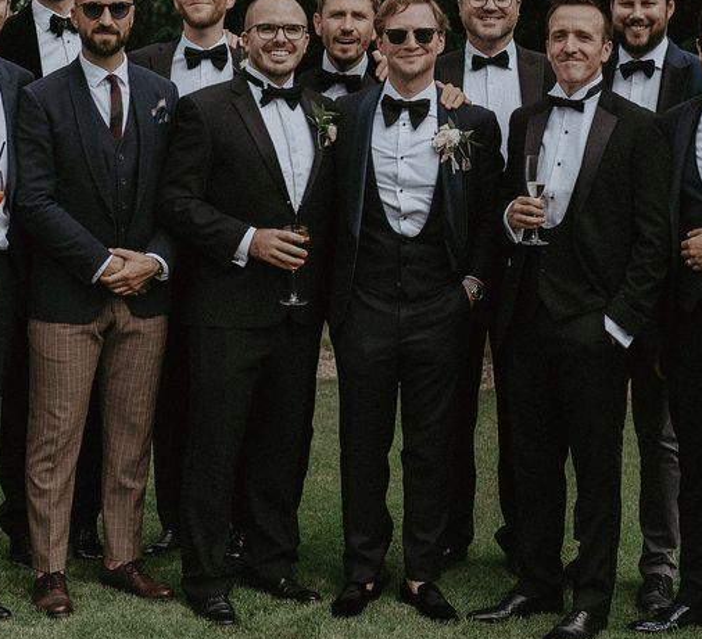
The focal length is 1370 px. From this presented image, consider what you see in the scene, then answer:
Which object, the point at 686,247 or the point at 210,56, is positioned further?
the point at 210,56

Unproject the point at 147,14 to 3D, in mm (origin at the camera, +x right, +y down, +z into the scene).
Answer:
(-2342, -3519, 15542)

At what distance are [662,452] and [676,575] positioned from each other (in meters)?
0.59

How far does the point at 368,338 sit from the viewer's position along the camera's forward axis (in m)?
5.47

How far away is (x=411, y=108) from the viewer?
539 cm

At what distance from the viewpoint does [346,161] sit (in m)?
5.47

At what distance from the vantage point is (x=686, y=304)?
16.8ft

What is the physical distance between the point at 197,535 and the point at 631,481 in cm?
362

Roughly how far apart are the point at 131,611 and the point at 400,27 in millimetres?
2558

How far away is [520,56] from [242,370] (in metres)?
1.94

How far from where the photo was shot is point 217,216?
17.4 feet

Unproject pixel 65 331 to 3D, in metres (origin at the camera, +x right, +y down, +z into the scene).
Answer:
(-1.12, 0.05, 5.35)

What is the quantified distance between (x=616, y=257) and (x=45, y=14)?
9.06 ft

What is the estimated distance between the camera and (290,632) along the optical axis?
211 inches

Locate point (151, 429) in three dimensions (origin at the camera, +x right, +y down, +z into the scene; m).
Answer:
(-0.84, 0.46, 5.73)

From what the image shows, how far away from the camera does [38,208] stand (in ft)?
17.0

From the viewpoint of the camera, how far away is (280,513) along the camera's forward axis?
19.0 ft

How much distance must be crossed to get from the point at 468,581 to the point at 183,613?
1.33 meters

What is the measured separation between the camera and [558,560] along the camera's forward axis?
5.63 m
